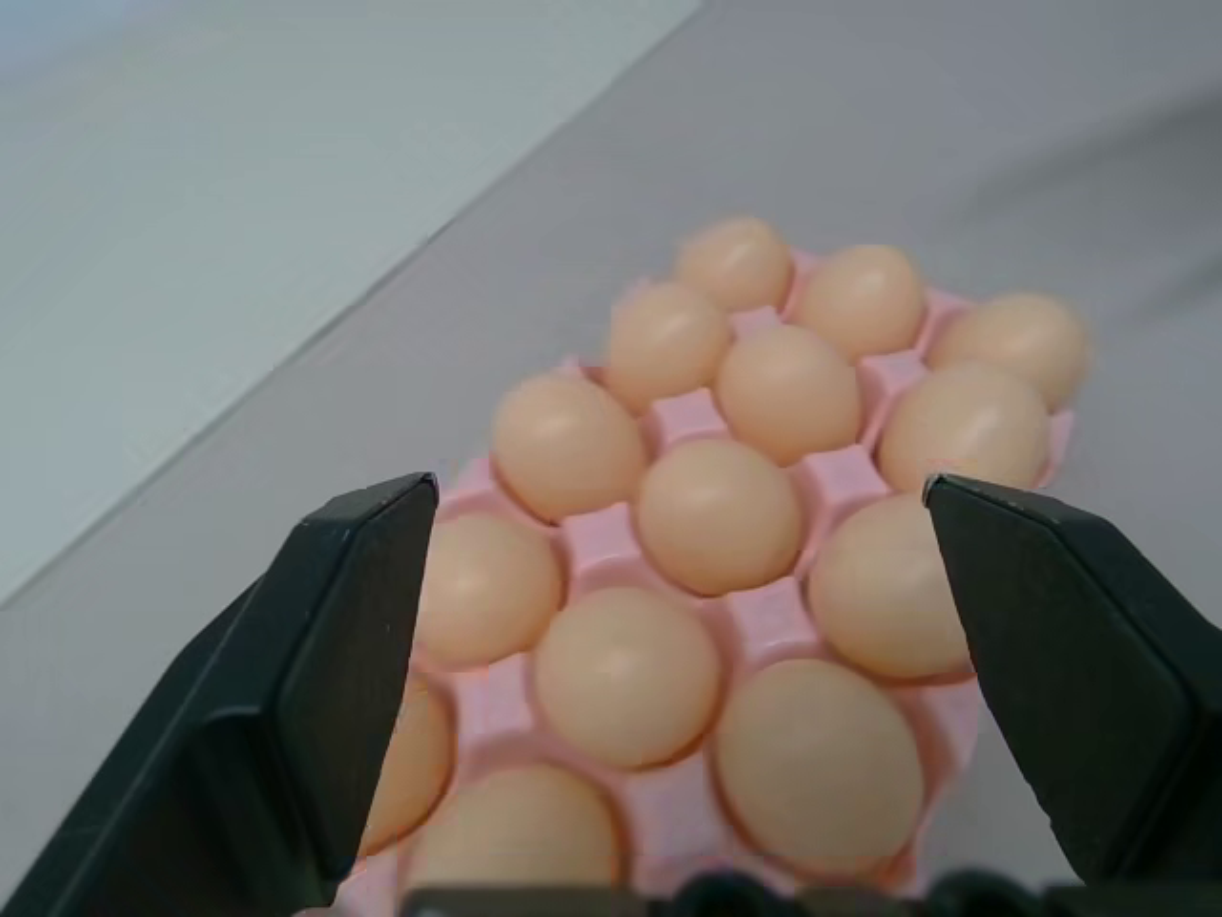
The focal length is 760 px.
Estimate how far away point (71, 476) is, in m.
0.256
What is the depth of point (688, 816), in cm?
14.6
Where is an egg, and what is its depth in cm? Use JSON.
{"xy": [816, 759], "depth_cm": 13.7}
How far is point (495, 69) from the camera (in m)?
0.435
